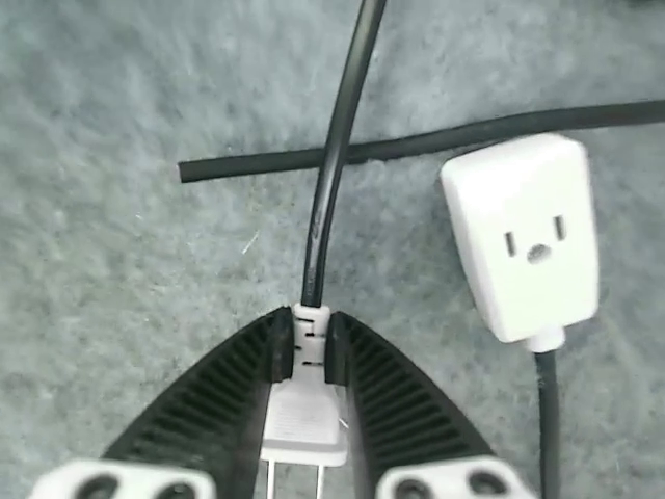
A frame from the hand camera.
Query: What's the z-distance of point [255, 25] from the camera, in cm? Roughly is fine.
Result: 12 cm.
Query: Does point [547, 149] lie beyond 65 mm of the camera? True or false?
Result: True
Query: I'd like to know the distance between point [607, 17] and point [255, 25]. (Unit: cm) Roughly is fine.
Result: Approximately 9 cm.
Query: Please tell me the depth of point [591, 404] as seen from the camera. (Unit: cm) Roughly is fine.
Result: 15 cm.
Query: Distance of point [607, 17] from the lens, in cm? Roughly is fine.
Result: Approximately 12 cm.
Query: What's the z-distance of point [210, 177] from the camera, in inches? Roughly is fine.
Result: I'd estimate 5 in.
